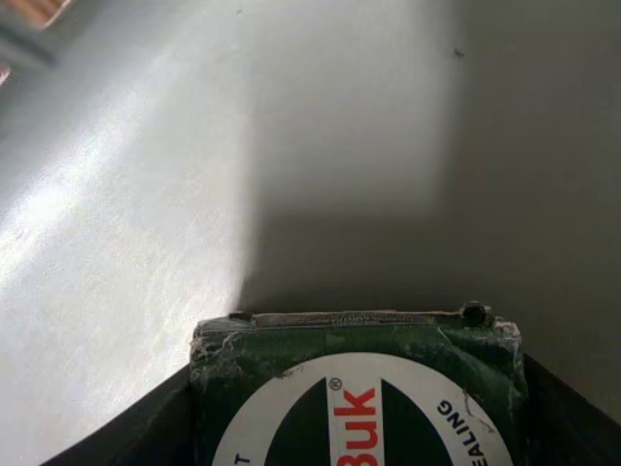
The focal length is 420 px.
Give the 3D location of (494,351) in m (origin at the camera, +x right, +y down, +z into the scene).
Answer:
(0.031, 0.020, 0.068)

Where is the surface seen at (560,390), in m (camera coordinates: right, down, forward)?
(0.043, 0.027, 0.068)

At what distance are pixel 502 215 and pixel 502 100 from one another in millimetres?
26

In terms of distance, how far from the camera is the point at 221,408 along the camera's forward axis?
72mm

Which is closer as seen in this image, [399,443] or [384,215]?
[399,443]

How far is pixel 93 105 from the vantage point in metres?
0.10

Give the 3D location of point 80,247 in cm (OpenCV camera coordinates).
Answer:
(-5.5, 0.4, 10.6)

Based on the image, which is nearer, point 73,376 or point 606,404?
point 606,404

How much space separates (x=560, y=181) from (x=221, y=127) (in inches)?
3.09

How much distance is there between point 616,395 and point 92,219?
128 millimetres

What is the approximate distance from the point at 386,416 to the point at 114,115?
88 mm

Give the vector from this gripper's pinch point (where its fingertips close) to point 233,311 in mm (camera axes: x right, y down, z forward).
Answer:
(-27, -15, 8)

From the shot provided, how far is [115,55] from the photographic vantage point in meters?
0.10

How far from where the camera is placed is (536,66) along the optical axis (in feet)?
0.29

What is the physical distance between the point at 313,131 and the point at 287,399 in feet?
0.19

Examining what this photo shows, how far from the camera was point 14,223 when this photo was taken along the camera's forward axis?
0.11 m

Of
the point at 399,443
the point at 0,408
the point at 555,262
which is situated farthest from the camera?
the point at 0,408

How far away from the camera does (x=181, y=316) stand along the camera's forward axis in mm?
104

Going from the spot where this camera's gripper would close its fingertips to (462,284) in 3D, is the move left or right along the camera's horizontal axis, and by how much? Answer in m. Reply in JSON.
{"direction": "right", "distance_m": 0.026}

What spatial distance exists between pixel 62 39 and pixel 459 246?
95 mm

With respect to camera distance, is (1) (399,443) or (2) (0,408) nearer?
(1) (399,443)

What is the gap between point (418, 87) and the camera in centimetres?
9.3

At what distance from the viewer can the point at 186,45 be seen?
9.9 centimetres

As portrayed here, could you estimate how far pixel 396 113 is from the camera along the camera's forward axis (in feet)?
0.31

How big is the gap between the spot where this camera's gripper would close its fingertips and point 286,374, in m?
0.03

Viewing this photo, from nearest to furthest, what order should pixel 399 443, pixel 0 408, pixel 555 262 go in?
1. pixel 399 443
2. pixel 555 262
3. pixel 0 408
